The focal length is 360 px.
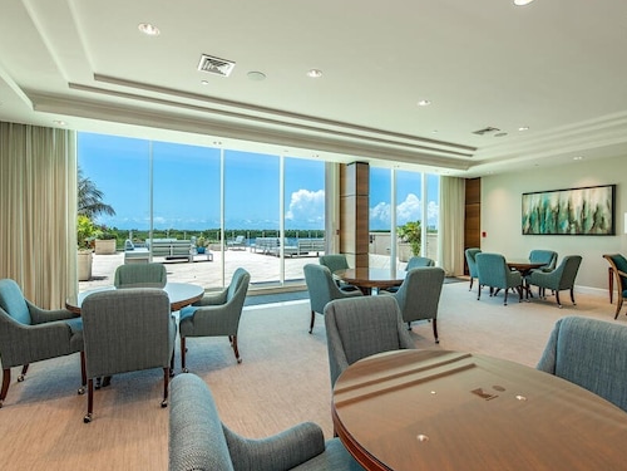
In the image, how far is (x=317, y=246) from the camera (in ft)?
27.3

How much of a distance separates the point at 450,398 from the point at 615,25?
10.9ft

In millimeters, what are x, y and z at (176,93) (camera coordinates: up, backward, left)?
(1720, -4344, 1661)

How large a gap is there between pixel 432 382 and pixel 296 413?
143 cm

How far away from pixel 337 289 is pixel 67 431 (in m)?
2.60

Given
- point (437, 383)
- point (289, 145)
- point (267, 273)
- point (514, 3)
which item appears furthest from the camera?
point (267, 273)

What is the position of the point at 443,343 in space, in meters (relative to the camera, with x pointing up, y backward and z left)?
(-1.22, -4.07, -1.48)

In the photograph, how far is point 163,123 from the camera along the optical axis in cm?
488

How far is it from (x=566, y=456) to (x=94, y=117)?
5345 millimetres

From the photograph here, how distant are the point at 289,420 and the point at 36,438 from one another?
1.57 m

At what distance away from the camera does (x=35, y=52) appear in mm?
3160

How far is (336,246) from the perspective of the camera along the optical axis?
7.95 meters

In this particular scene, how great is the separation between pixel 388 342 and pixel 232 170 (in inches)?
221

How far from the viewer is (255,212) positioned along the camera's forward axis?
7.52 m

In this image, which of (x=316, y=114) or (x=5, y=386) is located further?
(x=316, y=114)

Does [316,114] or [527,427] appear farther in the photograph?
[316,114]

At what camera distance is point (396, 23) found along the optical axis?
2842 millimetres

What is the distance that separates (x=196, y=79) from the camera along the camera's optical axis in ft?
13.0

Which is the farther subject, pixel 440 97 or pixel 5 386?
pixel 440 97

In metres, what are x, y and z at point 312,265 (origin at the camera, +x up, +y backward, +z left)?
(-0.36, -4.30, 0.00)

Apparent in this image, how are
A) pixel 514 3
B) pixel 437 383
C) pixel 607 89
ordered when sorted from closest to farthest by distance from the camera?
pixel 437 383 → pixel 514 3 → pixel 607 89

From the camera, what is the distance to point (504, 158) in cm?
749

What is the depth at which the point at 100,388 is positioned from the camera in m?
2.97
